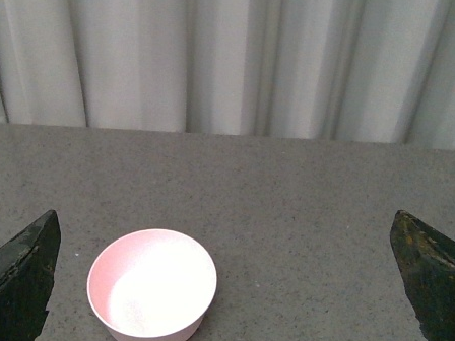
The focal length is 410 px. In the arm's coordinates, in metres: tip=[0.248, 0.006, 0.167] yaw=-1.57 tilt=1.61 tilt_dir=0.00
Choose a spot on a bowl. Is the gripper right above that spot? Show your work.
Bowl: at (150, 289)
Where the gripper would land: below the picture
Error right in the picture ≈ -0.048 m
Error up in the picture ≈ 0.219 m
Picture right, in the arm's axes = (cos(yaw), sin(yaw)) = (cos(-1.57), sin(-1.57)) = (0.001, -1.000)
Picture up, in the arm's axes = (-sin(yaw), cos(yaw)) = (1.000, 0.001)
Move = error right * picture right + error up * picture up = -0.048 * (0.001, -1.000) + 0.219 * (1.000, 0.001) = (0.219, 0.048) m
New position = tip + move = (0.248, 0.006) + (0.219, 0.048) = (0.467, 0.054) m
Distance to move = sqrt(0.219^2 + 0.048^2) = 0.224 m
Lined up (within 0.02 m)? 0.224 >= 0.02, so no
